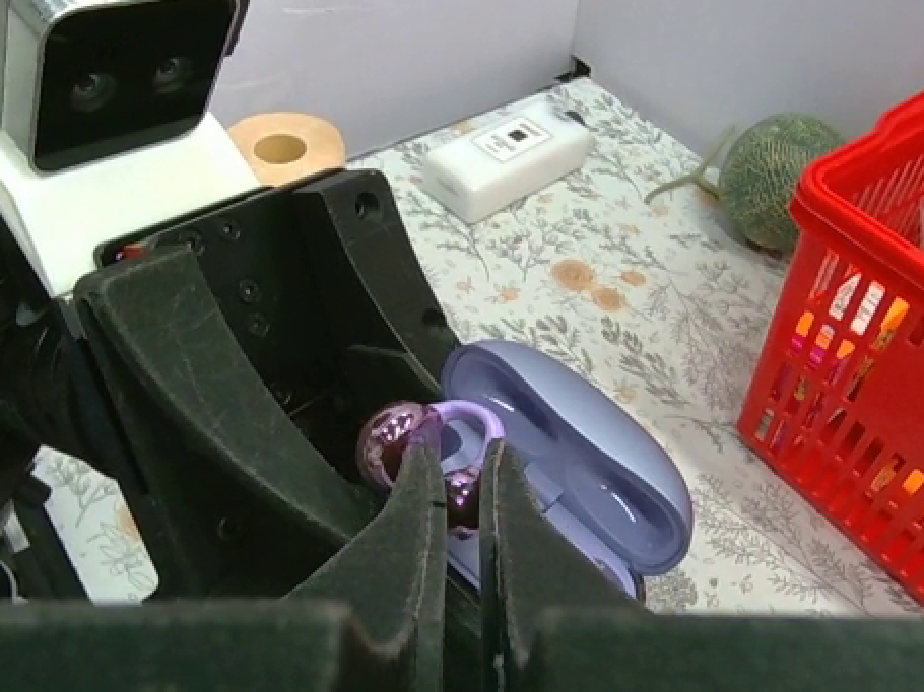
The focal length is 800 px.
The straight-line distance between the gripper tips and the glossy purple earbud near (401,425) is 1.7 centimetres.
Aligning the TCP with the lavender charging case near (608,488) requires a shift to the right.
